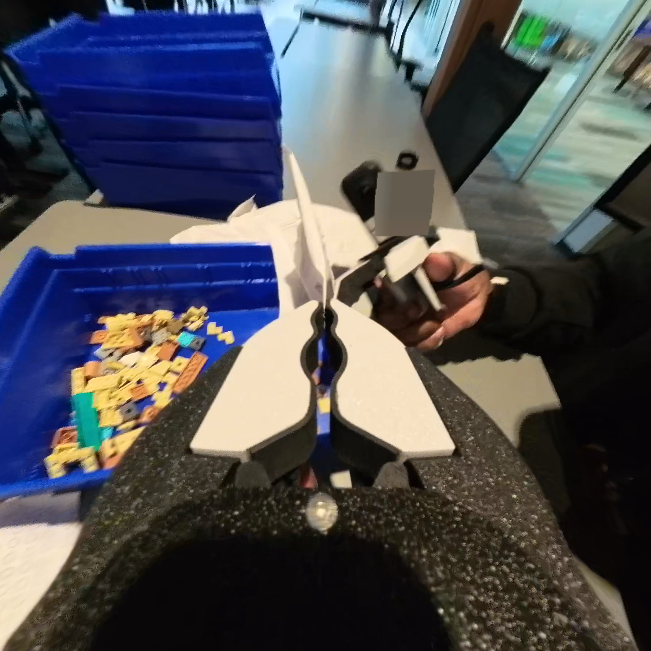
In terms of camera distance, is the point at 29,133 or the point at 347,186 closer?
the point at 347,186

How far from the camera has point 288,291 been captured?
184mm

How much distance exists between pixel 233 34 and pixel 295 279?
52.6 cm

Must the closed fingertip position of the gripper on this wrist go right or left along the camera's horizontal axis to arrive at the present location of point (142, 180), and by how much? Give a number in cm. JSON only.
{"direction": "left", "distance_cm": 28.2}

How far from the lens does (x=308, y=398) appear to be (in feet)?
0.247

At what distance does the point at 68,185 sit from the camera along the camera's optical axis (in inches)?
65.10

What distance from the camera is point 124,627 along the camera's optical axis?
0.037 m

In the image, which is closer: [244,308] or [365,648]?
[365,648]

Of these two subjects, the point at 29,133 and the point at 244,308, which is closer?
the point at 244,308

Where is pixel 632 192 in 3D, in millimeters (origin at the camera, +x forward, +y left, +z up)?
(633, -712, 308)

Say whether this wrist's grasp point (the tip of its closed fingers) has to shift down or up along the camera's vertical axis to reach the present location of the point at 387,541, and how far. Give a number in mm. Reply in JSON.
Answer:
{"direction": "down", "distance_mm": 47}

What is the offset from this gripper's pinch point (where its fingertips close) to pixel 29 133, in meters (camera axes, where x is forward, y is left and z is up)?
(1.749, 2.048, 1.322)

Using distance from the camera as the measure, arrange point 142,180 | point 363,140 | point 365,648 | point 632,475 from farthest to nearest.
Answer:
point 363,140 > point 142,180 > point 632,475 > point 365,648

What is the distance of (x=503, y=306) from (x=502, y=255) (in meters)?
1.855

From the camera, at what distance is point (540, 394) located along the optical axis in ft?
1.161

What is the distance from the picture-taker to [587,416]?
320 mm

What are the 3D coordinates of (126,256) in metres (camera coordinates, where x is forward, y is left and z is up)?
(0.276, 0.201, 0.069)

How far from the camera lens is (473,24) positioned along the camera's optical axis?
1029 mm

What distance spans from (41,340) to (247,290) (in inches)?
7.60

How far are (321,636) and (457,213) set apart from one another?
699 millimetres

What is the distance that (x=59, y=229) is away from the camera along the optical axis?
408mm

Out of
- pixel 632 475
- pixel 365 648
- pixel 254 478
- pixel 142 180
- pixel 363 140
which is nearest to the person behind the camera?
pixel 365 648

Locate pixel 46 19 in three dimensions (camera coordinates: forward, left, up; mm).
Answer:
(1287, 1314, 1444)

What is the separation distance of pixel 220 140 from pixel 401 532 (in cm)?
48.0

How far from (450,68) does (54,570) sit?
1.690m

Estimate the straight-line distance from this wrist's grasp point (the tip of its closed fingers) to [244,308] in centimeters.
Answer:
24.6

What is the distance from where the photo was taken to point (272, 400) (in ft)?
0.246
